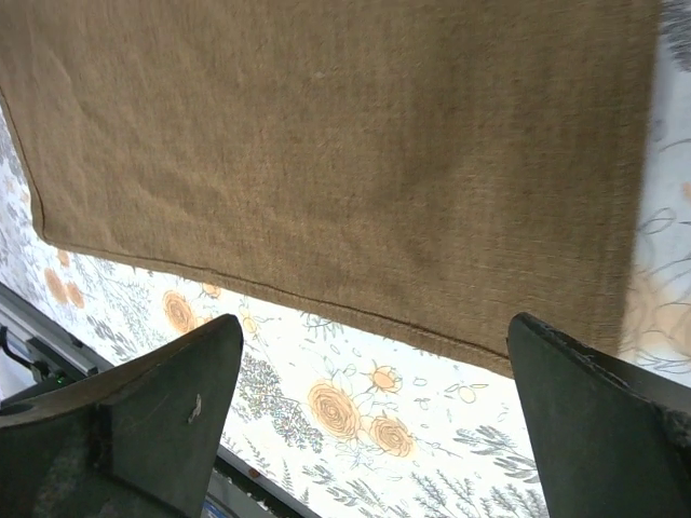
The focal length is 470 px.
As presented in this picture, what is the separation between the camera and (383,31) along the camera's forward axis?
0.184 meters

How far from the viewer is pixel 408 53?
181 millimetres

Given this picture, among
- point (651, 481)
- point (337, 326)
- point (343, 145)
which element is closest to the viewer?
point (651, 481)

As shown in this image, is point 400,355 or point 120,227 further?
point 120,227

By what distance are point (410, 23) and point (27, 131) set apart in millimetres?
369

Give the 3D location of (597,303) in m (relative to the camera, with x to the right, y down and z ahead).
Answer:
(0.094, 0.017, 0.168)

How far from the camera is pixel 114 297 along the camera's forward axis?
16.42 inches

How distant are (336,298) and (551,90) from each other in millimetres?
144

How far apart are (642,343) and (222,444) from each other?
332 millimetres

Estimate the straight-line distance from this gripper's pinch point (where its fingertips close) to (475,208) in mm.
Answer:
69

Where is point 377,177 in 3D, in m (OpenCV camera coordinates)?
(0.015, -0.036, 0.209)

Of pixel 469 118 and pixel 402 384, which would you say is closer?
pixel 469 118

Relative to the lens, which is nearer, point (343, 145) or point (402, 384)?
point (343, 145)

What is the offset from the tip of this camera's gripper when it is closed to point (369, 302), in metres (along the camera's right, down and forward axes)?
(0.003, 0.002, 0.087)

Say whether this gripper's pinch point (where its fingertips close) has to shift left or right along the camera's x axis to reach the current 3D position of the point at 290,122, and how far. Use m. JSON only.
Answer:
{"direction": "left", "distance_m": 0.035}

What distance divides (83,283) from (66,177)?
10.6 centimetres

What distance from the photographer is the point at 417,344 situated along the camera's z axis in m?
0.226

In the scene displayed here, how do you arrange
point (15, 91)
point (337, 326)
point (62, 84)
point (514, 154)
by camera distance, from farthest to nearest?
1. point (15, 91)
2. point (62, 84)
3. point (337, 326)
4. point (514, 154)

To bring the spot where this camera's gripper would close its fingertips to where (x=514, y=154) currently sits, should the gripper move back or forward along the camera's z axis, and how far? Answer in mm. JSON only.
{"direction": "forward", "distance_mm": 20}

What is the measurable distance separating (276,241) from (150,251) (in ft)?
0.446

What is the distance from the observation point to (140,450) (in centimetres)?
9.1

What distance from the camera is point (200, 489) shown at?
11.9 centimetres

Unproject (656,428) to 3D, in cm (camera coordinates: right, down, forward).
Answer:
(4.8, 2.6, 6.8)

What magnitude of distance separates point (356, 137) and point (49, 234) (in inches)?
14.50

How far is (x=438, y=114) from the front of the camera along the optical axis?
7.15 inches

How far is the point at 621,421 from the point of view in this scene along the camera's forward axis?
78 mm

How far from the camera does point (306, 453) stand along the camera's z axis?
0.322 metres
